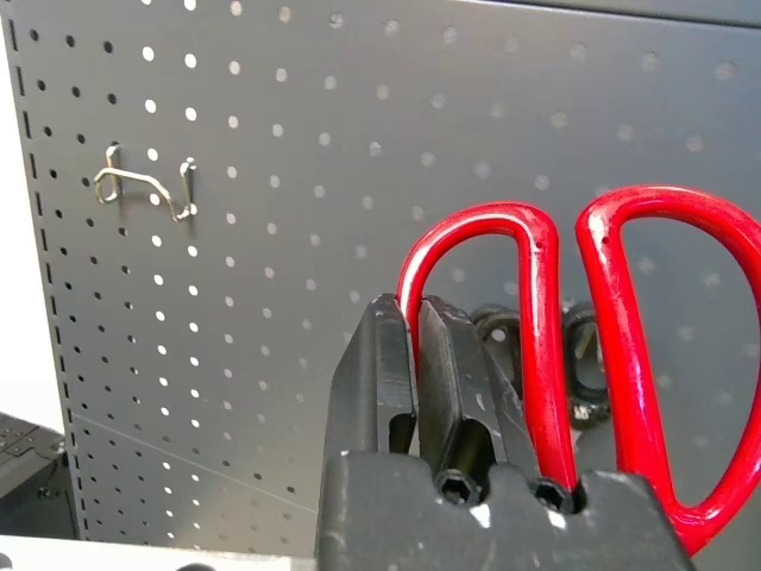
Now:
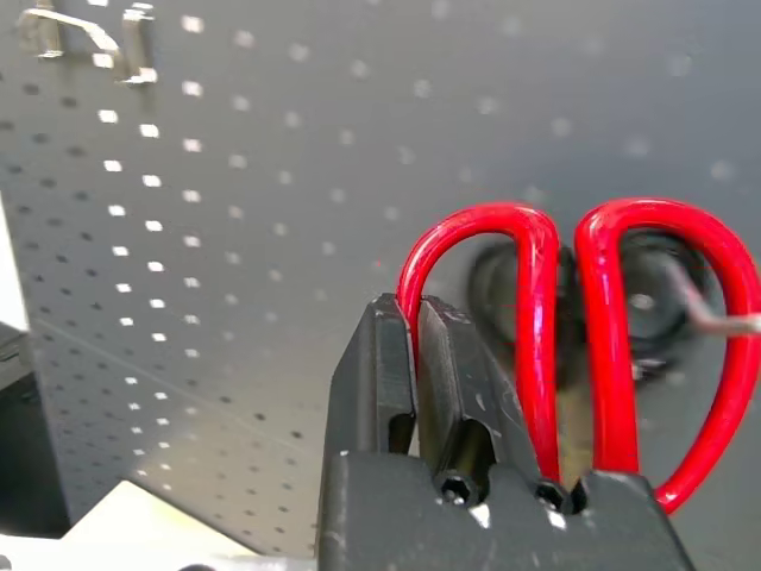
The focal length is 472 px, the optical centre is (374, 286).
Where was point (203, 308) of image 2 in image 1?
[236, 395]
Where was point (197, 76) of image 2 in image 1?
[235, 210]
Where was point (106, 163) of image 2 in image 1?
[151, 278]
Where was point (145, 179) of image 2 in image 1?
[186, 290]
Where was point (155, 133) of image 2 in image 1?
[195, 253]
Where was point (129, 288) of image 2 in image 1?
[166, 381]
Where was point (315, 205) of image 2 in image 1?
[333, 305]
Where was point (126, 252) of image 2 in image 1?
[164, 350]
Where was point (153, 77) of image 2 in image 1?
[194, 210]
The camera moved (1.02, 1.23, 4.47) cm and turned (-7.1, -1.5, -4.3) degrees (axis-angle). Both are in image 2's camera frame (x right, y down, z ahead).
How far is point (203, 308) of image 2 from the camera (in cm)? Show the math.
Match in image 1: (236, 395)
Lens distortion: small
With the camera's turn undone = (236, 395) rotated by (7.1, 1.5, 4.3) degrees = (246, 324)
Disparity in x = 246 - 203 = 43 px
Pixels from centre = 246 - 374 = -128 px
Depth = (focal length * move right - pixels from centre * move ahead) / disparity = (472 * 1.02 - (-128) * 4.47) / 43 = (481.44 - (-572.16)) / 43 = 1053.6 / 43 = 24.5 cm
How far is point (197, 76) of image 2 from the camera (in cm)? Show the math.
Match in image 1: (235, 210)
Lens distortion: small
With the camera's turn undone = (235, 210) rotated by (7.1, 1.5, 4.3) degrees = (253, 139)
Disparity in y = 139 - 76 = 63 px
Pixels from centre = 139 - 286 = -147 px
Depth = (focal length * move down - pixels from centre * move ahead) / disparity = (472 * 1.23 - (-147) * 4.47) / 63 = (580.56 - (-657.09)) / 63 = 1237.65 / 63 = 19.6 cm
